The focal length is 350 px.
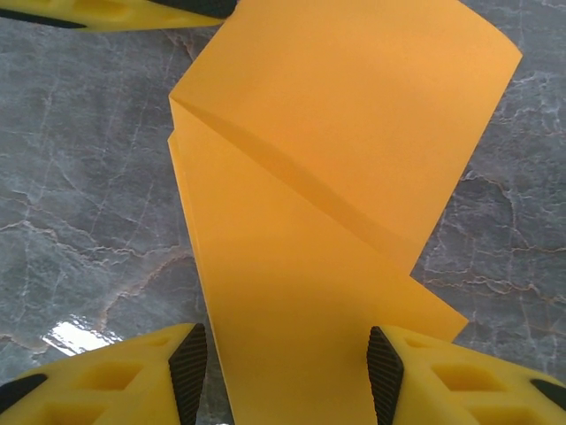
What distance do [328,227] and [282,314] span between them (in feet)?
0.106

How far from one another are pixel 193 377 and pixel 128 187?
0.070 m

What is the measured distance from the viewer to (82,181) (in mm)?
120

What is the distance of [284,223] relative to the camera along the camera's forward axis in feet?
0.383

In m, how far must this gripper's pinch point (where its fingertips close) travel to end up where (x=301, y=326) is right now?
0.020

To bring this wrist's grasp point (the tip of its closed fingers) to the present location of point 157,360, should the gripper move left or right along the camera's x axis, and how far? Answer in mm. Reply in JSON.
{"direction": "left", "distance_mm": 26}

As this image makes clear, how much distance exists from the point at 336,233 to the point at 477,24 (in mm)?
97

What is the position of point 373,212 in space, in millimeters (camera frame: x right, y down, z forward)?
(30, 1, 121)

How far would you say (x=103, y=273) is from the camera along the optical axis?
11.7 centimetres

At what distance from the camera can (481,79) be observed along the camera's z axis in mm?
128

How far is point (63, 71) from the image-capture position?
0.412 feet

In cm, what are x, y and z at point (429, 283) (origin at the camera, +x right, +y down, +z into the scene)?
(4.9, 2.6, 11.9)

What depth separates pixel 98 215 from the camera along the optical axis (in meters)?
0.119

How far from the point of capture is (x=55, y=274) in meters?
0.116

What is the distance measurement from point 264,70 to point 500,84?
88mm

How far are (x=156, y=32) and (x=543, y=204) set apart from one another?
0.510 ft

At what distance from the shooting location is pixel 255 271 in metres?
0.114

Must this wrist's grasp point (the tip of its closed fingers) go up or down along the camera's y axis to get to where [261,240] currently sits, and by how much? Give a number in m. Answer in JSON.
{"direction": "up", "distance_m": 0.025}

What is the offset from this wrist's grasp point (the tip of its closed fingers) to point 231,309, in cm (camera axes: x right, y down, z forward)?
(-1.8, -0.3, 1.9)

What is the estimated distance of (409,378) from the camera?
64 millimetres

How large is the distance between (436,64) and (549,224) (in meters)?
0.071

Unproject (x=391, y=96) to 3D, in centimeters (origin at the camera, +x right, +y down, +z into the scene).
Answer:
(3.8, -4.1, 12.6)
